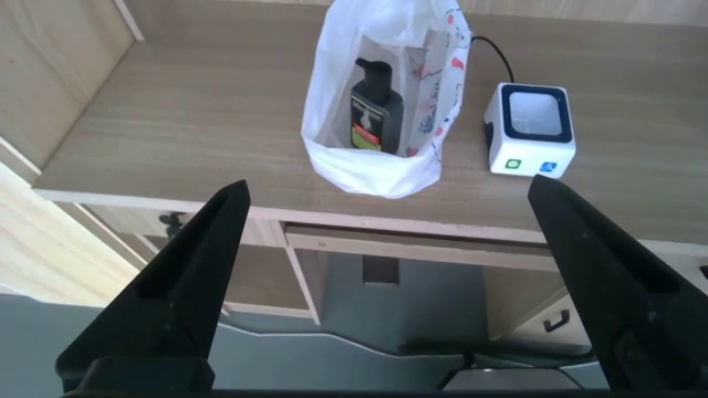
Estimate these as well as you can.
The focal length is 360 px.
What's the camera's distance to pixel <226, 364>? By my estimate, pixel <226, 364> is 999 mm from the camera.
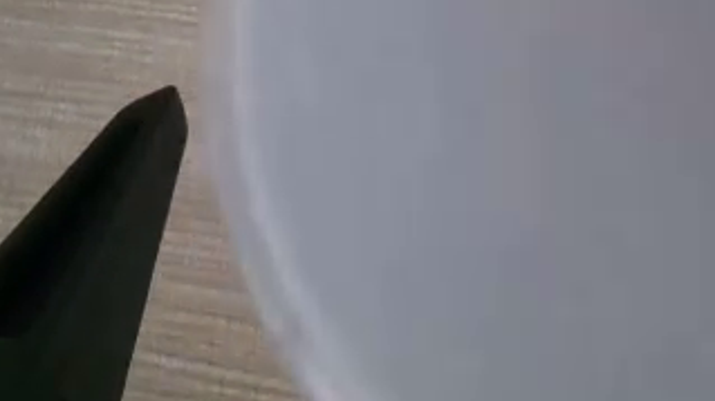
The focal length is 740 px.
What's the camera's distance to pixel <236, 352>? By my estimate, pixel <236, 352> is 195 mm from the camera.
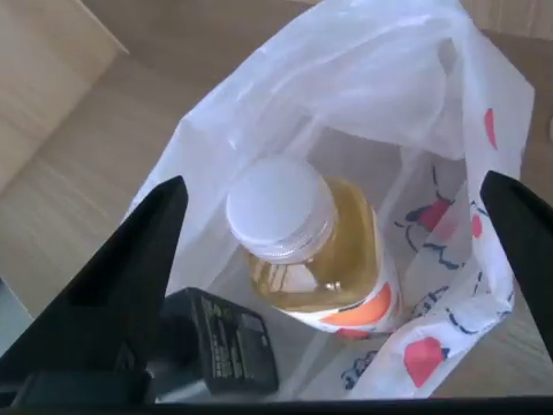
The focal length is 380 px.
What's the camera's distance to pixel <320, 337>? By my estimate, pixel <320, 337> is 274 mm from the camera.
